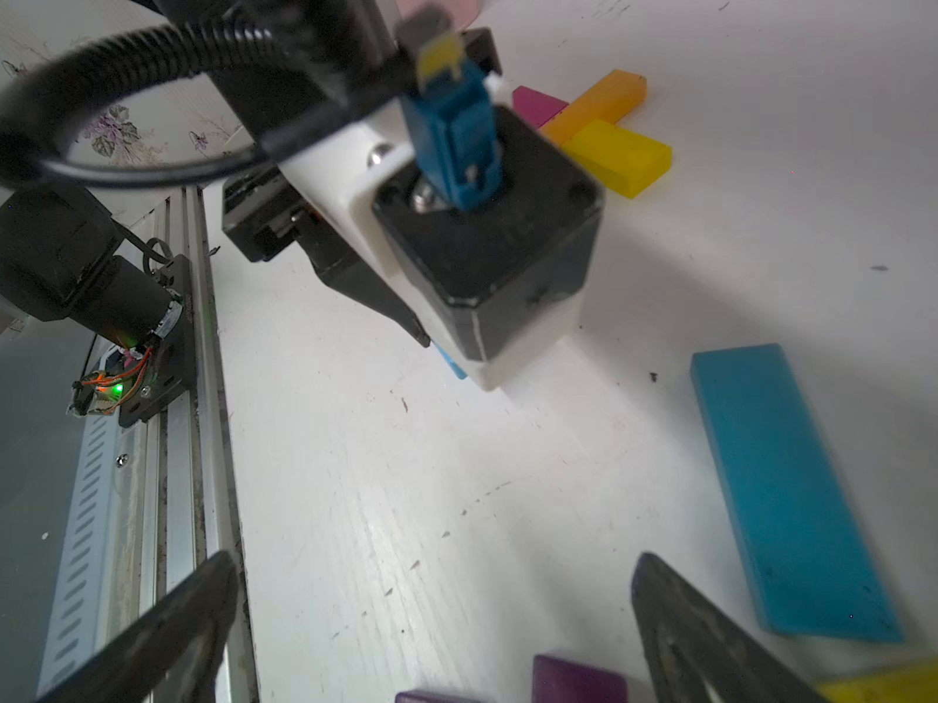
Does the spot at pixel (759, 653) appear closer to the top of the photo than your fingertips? no
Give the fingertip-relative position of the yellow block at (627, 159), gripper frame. right by 0.118 metres, up by 0.077 metres and forward by 0.194 metres
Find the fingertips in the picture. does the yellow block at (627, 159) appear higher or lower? higher
